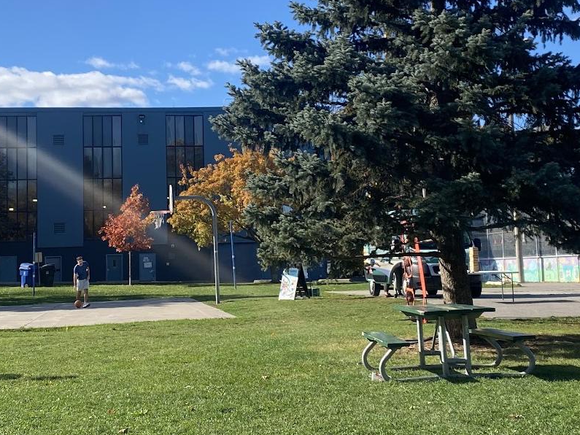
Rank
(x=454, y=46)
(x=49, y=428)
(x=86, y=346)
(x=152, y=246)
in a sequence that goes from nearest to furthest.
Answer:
1. (x=49, y=428)
2. (x=454, y=46)
3. (x=86, y=346)
4. (x=152, y=246)

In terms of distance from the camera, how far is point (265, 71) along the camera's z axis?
40.3ft

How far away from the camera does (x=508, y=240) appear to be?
135 feet

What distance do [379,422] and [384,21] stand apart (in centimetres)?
684

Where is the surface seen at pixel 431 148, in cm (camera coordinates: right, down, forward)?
(191, -95, 1142)

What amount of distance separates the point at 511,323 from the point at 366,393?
25.9 ft

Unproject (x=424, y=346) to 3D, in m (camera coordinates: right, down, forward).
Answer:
(1.71, 1.64, 10.92)

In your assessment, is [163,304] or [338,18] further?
[163,304]

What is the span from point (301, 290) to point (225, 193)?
1471cm

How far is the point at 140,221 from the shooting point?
55283 millimetres

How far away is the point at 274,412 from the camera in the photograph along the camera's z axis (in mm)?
7513

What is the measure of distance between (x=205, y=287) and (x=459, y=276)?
3226 cm

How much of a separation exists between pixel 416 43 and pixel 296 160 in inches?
92.0

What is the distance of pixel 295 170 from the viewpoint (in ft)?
38.6

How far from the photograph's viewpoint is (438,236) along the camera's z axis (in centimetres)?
1177

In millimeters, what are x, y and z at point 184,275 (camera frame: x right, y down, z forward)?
(-7781, 4194, 61125)

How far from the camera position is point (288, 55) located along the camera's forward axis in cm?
1265

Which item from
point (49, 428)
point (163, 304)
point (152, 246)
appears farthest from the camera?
point (152, 246)

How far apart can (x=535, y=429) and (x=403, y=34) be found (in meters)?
6.67

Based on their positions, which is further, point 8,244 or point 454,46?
point 8,244

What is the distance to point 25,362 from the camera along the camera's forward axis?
38.4ft

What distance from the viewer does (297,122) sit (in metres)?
10.7

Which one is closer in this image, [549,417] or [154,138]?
[549,417]
